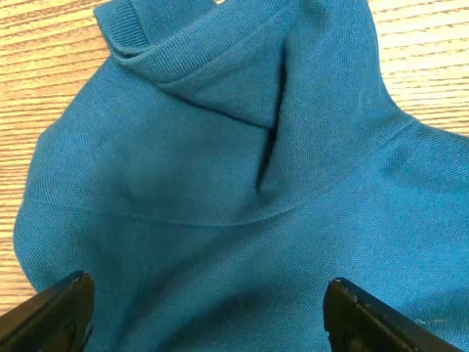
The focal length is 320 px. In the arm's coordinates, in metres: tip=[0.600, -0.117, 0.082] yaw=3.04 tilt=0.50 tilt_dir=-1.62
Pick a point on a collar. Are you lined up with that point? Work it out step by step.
Collar: at (220, 59)
Where the gripper would land: (213, 246)
Offset right in the image ≈ 0.003 m
Offset up in the image ≈ 0.091 m
Image right, in the arm's axes = (cos(yaw), sin(yaw)) = (cos(3.04), sin(3.04)) = (-0.995, 0.101)
Image up, in the arm's axes = (-sin(yaw), cos(yaw)) = (-0.101, -0.995)
Move = offset right × image right + offset up × image up = 0.003 × (-0.995, 0.101) + 0.091 × (-0.101, -0.995) = (-0.012, -0.090) m
Target = tip + move = (0.600, -0.117) + (-0.012, -0.090) = (0.588, -0.207) m
Distance to move = √((-0.012)² + (-0.090)²) = 0.091 m
Lined up (within 0.02 m)? 0.091 ≥ 0.02, so no
